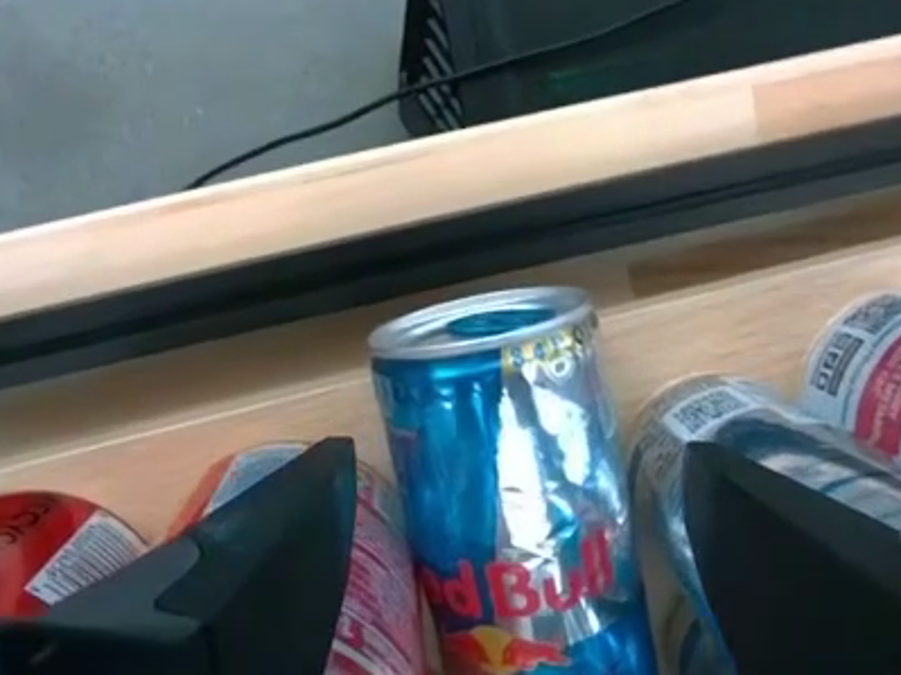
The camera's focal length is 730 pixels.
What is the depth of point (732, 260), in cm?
23.0
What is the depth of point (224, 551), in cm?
6.9
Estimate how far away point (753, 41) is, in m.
0.554
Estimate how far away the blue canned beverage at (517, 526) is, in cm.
16.1
